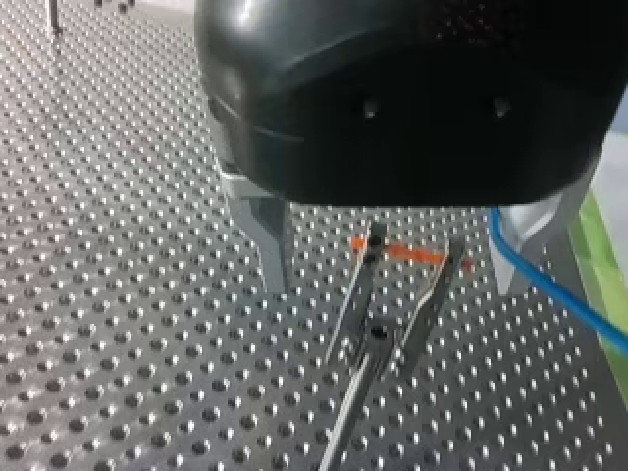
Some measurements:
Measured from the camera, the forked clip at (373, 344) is 20.8 cm away.
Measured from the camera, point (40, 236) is 39.9 cm away.
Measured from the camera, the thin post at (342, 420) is 23.8 cm away.
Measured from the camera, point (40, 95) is 54.9 cm away.
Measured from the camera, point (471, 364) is 37.7 cm away.
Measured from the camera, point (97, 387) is 31.6 cm away.
